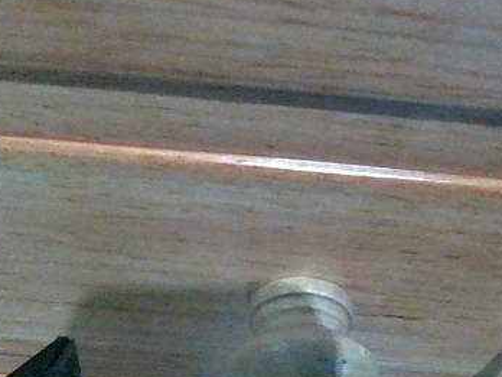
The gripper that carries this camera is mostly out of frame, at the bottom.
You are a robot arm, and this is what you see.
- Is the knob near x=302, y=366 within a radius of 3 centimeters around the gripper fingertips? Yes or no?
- yes
